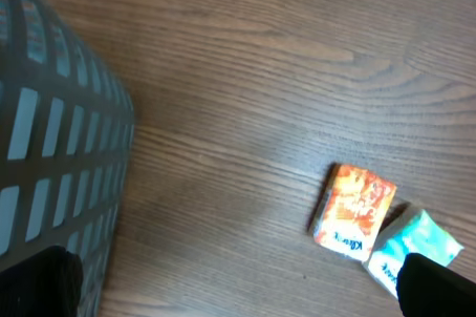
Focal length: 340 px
1 inch wide hole, the orange pack pass or not
(yes/no)
No.
Need depth of the orange pack from the camera. (in inches) Number only.
11.9
Guess the length of the orange pack. (in inches) Number only.
3.1
How far does the camera sit from the black slotted basket, in inches? Number only.
4.6
Please determine how far apart the orange pack at (354, 204) and the black slotted basket at (17, 104) are. (in inches) Number only.
10.5
